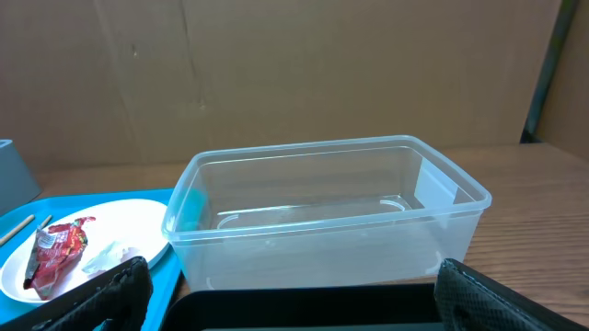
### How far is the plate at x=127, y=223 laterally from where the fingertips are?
Just about 23.2 cm left.

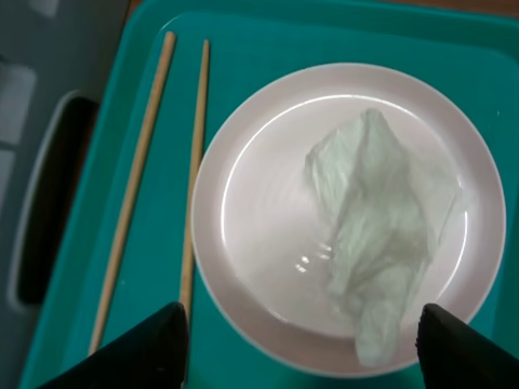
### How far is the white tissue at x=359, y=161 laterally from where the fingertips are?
Just about 3.5 cm right.

